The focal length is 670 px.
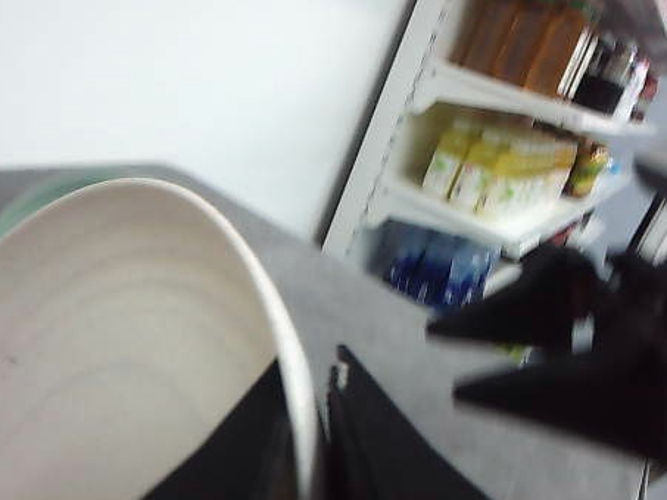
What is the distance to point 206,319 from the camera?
151 millimetres

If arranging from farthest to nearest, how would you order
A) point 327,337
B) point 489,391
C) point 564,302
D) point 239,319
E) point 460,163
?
point 460,163 > point 327,337 > point 564,302 > point 489,391 > point 239,319

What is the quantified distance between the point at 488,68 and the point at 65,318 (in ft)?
5.00

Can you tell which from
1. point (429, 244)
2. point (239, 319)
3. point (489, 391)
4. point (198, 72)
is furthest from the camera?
point (429, 244)

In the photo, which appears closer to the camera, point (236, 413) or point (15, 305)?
point (236, 413)

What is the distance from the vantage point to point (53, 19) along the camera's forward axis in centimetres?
77.0

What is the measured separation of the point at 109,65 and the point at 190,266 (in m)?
0.81

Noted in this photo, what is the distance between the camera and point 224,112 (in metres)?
1.13

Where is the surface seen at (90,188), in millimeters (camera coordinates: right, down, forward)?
(-59, -15, 160)

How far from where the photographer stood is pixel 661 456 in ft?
0.86

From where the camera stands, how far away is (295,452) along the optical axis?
9.7 centimetres

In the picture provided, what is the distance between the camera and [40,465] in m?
0.18

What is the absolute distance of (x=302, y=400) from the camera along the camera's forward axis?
10.3 cm

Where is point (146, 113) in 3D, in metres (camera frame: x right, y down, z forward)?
(-0.279, -0.203, 0.981)

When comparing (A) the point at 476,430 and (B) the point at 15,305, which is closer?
(B) the point at 15,305

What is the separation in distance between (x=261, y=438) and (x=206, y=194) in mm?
947

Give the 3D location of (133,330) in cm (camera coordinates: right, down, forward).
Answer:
(-5.1, 2.0, 17.0)

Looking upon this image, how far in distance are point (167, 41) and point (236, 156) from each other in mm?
319

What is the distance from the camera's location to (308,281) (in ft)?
2.82

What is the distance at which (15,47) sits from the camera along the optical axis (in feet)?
2.46

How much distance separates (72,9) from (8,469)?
28.79 inches
